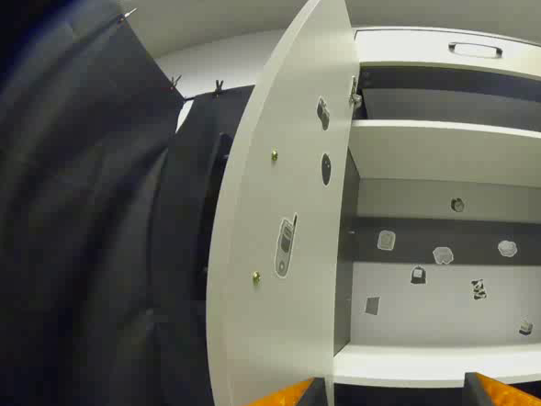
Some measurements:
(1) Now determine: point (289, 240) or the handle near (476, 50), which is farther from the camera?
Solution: the handle near (476, 50)
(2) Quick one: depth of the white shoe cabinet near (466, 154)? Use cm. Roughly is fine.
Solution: 46 cm
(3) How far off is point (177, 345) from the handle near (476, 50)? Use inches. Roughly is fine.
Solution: 48 in
